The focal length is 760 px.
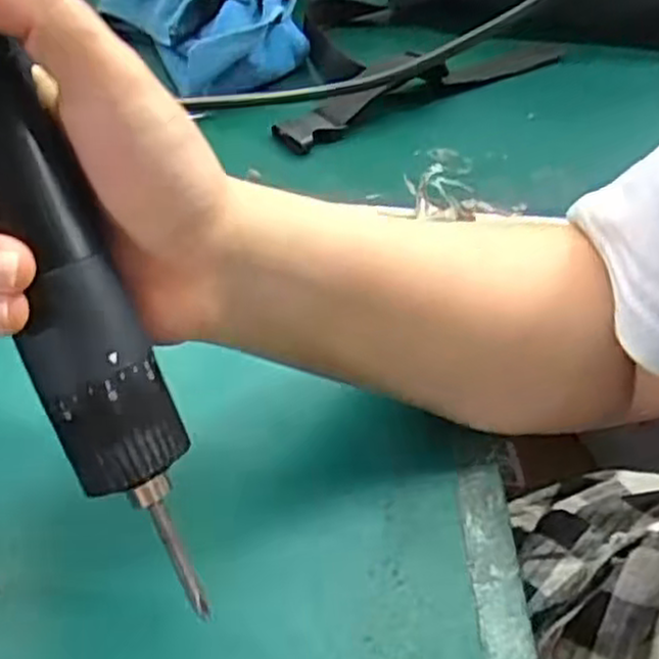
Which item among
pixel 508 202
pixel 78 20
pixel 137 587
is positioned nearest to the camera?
pixel 78 20

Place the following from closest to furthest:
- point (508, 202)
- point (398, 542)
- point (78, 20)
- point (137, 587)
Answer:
point (78, 20) → point (137, 587) → point (398, 542) → point (508, 202)

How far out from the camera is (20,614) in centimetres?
26.0

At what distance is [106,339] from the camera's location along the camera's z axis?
0.20 metres

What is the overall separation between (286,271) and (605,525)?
12.32 inches

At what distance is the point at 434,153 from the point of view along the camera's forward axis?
1.570 feet

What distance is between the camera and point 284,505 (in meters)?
0.30

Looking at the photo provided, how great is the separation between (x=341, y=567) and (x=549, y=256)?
0.15 metres

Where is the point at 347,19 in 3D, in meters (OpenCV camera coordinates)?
(0.014, -0.248, 0.592)

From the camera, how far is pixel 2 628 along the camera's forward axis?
0.844ft

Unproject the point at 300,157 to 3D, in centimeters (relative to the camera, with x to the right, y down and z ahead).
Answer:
(-1.8, -10.6, 45.8)

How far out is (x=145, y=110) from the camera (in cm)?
20.0

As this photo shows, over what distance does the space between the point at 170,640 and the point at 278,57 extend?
392 mm

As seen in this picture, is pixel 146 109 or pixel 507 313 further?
pixel 507 313

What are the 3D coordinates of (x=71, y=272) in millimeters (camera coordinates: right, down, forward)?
(-71, -16, 201)

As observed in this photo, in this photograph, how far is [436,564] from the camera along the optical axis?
0.960ft

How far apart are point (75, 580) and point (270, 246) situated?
13.5cm

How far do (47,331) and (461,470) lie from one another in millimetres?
185

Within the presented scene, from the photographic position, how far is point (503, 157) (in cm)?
48.5

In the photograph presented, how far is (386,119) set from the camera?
0.50 m

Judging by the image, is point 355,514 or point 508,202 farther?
point 508,202

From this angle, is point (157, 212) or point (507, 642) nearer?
point (157, 212)

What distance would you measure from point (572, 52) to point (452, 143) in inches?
7.05
